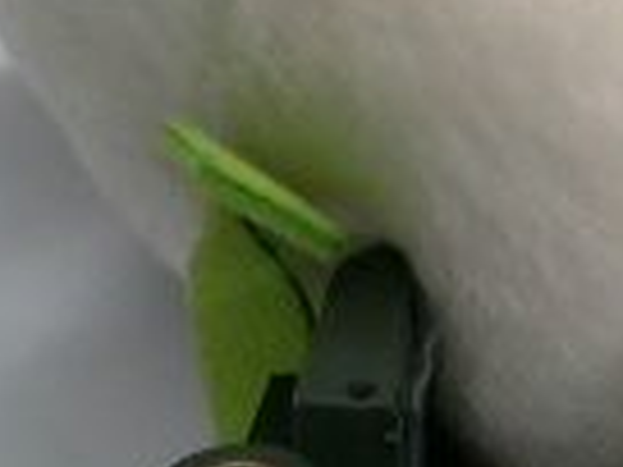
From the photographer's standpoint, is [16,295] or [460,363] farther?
[16,295]

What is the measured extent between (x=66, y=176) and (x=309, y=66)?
0.09 m

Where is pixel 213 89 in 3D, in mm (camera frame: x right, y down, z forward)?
(-9, -13, 97)

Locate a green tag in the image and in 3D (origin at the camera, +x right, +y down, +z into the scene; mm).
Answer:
(245, 272), at (-7, 4, 108)

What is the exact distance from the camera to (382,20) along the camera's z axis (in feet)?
0.32

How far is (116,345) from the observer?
0.15 m

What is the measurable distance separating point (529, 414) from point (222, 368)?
0.04 meters

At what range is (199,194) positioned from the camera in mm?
110

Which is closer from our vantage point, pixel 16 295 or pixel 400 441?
pixel 400 441

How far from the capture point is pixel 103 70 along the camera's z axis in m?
0.10

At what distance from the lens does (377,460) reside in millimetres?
73

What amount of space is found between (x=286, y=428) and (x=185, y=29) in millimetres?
38

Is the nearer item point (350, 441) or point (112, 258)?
point (350, 441)

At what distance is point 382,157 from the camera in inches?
3.51

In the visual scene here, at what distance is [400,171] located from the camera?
8.8 centimetres

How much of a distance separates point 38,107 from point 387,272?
0.10 m

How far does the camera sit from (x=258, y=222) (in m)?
0.10

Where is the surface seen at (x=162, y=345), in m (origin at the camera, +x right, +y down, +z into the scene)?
(-0.021, 0.017, 0.154)

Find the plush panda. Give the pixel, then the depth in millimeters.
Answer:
(538,43), 92 millimeters
